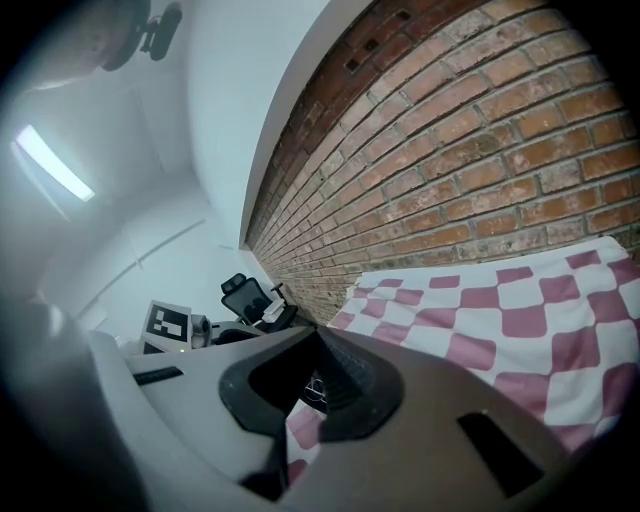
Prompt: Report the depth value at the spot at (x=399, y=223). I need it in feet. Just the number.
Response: 1.4

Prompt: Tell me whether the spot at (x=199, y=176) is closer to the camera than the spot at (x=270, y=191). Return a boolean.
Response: False

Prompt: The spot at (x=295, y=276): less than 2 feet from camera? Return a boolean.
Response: False

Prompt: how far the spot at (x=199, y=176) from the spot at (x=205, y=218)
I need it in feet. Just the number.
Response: 2.1

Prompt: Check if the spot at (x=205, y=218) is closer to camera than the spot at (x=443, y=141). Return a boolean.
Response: False

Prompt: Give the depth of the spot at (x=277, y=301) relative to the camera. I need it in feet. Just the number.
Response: 5.7

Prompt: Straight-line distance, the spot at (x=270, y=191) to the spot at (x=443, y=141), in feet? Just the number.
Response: 2.8

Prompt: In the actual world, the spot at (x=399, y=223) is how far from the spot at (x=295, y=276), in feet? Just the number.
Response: 3.4

